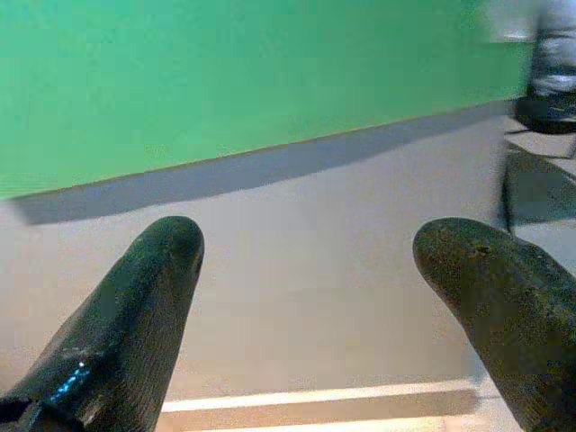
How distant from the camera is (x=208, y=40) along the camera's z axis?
0.324 m

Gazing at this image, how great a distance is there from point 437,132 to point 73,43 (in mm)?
358

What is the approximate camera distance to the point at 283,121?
1.187 ft

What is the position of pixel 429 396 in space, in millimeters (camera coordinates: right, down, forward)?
(266, 346, 680)

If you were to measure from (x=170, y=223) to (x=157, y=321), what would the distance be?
0.092 ft

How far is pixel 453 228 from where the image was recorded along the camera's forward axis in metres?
0.091

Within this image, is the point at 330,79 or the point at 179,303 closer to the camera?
the point at 179,303

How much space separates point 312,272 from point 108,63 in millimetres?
337

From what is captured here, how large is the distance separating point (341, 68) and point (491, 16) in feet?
0.419

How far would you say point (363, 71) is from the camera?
329mm

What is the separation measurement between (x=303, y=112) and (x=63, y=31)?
0.755ft

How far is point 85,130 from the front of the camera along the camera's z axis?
1.261 feet

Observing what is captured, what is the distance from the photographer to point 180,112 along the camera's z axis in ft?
1.197

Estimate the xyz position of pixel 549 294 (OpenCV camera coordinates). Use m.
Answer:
(0.046, 0.015, 0.063)

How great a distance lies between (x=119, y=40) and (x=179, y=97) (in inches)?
2.73

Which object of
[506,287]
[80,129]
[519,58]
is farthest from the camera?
[80,129]

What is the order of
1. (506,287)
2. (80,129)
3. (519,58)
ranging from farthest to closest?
(80,129), (519,58), (506,287)

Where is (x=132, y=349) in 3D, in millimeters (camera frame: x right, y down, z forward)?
(-26, 23, 61)

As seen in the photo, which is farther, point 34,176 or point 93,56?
point 34,176

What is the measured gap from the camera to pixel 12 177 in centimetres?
42.4

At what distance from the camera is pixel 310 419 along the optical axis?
73.1cm

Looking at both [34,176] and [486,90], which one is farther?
[34,176]

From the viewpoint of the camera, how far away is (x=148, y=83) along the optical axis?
1.148 feet
